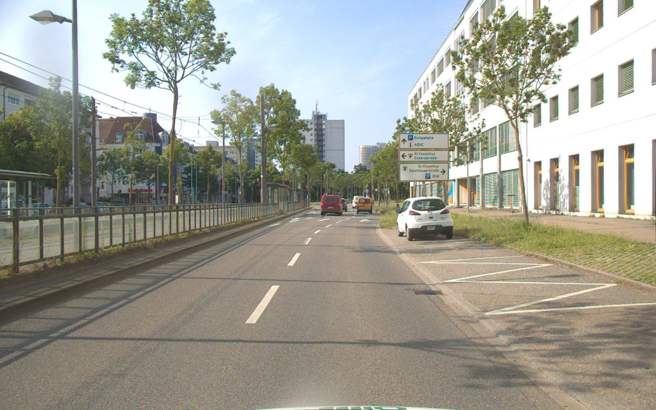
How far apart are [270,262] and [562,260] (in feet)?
21.9

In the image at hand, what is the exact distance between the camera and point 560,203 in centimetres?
3165

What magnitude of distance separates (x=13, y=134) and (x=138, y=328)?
66.4m

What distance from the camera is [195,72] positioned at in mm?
19206

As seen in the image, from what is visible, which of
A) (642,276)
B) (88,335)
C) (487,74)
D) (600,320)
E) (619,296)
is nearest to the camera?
(88,335)

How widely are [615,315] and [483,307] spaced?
1762 millimetres

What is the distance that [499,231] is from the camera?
61.1 feet

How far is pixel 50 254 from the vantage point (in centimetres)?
929

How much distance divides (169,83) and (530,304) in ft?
46.3

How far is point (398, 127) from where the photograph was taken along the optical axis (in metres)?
32.6

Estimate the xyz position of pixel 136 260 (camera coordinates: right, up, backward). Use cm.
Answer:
(-431, -123, -1207)

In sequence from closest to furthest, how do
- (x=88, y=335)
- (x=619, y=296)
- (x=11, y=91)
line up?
(x=88, y=335), (x=619, y=296), (x=11, y=91)

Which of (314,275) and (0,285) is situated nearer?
(0,285)

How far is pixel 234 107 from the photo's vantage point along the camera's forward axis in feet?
102

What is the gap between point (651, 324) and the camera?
253 inches

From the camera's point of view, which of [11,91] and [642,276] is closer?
[642,276]

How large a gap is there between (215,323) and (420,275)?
5720mm

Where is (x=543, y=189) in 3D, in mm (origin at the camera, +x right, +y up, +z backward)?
(13049, 725, -34310)

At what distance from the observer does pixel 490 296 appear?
8.86 m

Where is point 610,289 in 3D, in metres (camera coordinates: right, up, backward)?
(4.41, -1.33, -8.79)

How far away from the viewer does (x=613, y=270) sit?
10.1 m

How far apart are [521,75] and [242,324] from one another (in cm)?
1577

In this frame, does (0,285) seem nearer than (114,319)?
No
